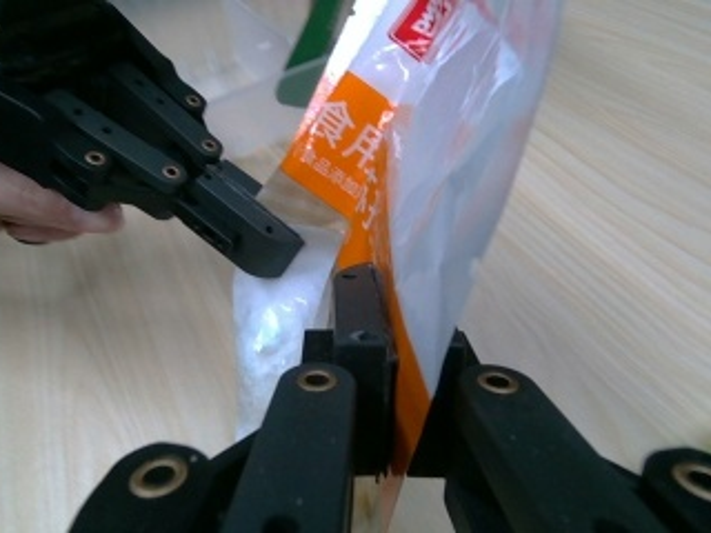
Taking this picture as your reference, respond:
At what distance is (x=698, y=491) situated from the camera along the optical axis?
0.174 ft

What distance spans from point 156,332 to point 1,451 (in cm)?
8.2

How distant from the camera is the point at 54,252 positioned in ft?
0.92

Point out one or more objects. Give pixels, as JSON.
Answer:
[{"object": "pouch", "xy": [438, 143]}]

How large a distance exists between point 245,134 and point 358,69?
0.19m

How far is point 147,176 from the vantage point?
0.482 feet

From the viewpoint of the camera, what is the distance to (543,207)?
272 millimetres

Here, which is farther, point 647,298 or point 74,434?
point 647,298

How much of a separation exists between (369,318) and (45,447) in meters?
0.20

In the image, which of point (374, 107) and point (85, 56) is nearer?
point (374, 107)

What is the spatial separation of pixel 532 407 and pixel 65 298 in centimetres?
26.5

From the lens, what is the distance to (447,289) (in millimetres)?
72

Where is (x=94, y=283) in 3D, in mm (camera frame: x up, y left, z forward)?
(-9, 146, 262)

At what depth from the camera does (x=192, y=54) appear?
0.38 meters

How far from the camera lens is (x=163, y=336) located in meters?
0.24

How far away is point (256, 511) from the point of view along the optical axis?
0.05 m

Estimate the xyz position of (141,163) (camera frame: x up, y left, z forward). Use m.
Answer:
(0.032, 0.067, 0.147)
